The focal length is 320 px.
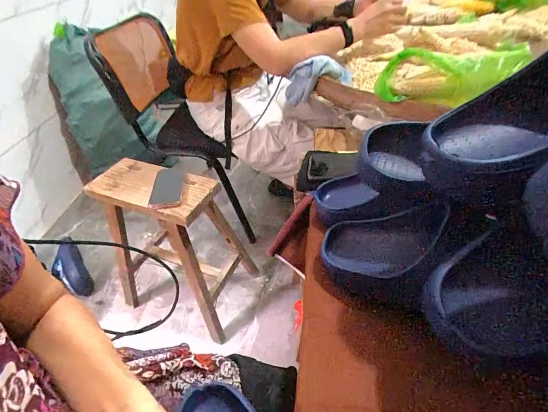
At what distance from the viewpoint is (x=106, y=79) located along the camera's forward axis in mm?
1092

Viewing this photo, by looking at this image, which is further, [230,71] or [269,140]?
[230,71]

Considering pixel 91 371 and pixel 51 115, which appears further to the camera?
pixel 51 115

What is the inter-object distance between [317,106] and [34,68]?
4.994 ft

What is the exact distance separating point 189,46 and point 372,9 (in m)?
0.597

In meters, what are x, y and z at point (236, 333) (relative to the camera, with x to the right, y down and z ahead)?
(-0.126, 0.433, 1.090)

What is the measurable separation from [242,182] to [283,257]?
1.214 m

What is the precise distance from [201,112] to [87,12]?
46.97 inches

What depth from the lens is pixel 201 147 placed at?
1.282 metres

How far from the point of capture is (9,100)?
1.659 meters

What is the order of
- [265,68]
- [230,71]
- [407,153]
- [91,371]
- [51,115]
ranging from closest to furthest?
[91,371] < [407,153] < [265,68] < [230,71] < [51,115]

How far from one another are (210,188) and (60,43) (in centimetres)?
138.0

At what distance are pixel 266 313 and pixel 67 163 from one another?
142.3 cm

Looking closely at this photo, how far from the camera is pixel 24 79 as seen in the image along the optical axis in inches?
64.27

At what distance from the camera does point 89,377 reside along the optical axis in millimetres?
278

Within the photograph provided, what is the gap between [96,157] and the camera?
1.773m

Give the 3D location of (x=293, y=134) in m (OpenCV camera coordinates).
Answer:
(0.064, -0.232, 1.048)

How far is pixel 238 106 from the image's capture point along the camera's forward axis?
3.693 feet

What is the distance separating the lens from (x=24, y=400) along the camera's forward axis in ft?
0.725

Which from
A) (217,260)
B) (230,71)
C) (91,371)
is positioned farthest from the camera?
(217,260)

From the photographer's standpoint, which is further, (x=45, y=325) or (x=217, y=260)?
(x=217, y=260)

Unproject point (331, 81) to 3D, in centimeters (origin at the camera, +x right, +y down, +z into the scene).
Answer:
(13.7, -29.5, 76.5)

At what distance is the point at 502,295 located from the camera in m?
0.285
